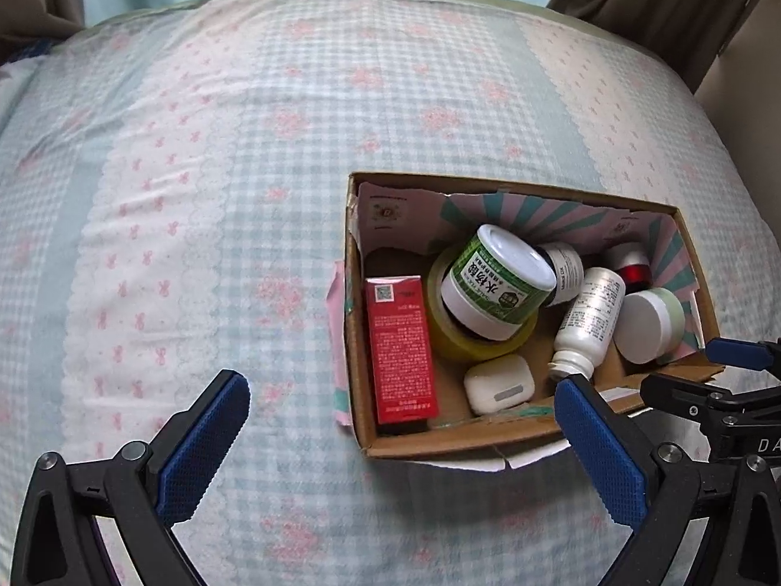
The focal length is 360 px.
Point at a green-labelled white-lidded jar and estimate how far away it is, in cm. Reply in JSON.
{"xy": [492, 285], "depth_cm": 22.8}
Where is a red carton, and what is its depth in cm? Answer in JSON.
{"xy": [401, 351], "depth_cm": 24.0}
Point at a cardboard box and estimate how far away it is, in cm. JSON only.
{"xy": [462, 441], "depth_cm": 17.3}
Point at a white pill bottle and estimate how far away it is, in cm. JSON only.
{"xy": [589, 320], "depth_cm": 27.2}
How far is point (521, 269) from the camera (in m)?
0.223
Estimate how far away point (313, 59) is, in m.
0.405
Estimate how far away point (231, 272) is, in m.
0.286
